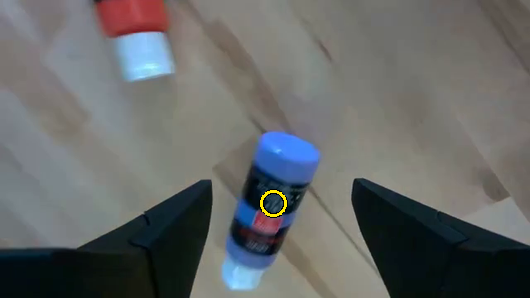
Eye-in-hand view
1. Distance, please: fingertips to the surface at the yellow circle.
about 3.2 cm
